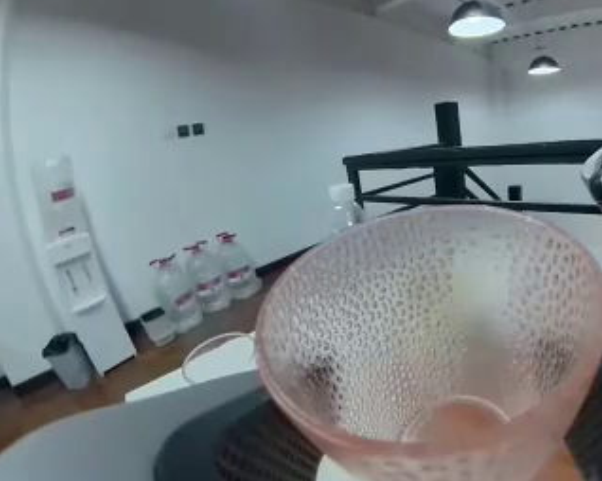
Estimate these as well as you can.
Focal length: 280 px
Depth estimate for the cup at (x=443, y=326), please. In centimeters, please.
Approx. 9.2 cm.
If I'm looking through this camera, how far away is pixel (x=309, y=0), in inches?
Approx. 96.5 in.
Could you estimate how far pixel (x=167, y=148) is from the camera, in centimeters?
Approx. 229.9 cm.
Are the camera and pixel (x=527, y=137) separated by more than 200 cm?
Yes.
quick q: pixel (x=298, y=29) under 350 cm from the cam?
Yes.
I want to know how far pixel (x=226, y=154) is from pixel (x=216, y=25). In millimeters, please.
Approx. 1102 mm.
